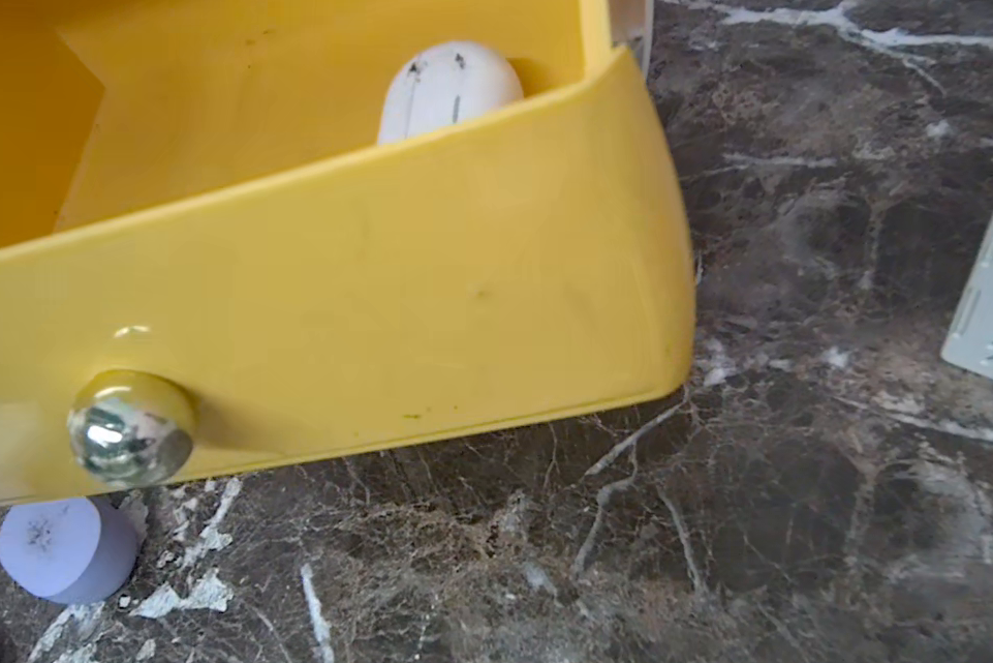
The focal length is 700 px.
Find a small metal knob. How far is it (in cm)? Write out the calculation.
Location: (127, 415)
Endpoints: (132, 371), (132, 487)
Size in the image = 487 - 371 = 116 px
Actual size ~ 2.2 cm
Depth = focal length * actual size / size in the image = 700 * 2.2 / 116 = 13.3 cm
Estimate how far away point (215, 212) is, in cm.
10.4
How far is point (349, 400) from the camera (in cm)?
14.9
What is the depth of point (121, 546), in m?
0.293
